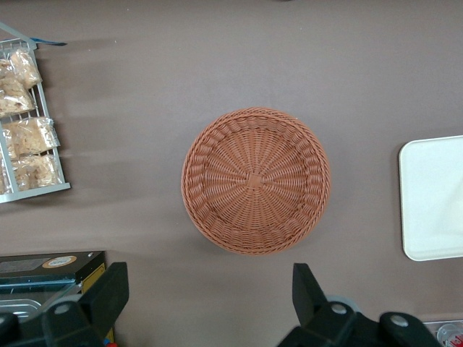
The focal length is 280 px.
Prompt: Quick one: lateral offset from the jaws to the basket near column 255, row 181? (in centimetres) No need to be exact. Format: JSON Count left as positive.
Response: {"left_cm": -6}

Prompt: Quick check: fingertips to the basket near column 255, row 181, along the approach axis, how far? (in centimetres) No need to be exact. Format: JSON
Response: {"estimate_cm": 43}

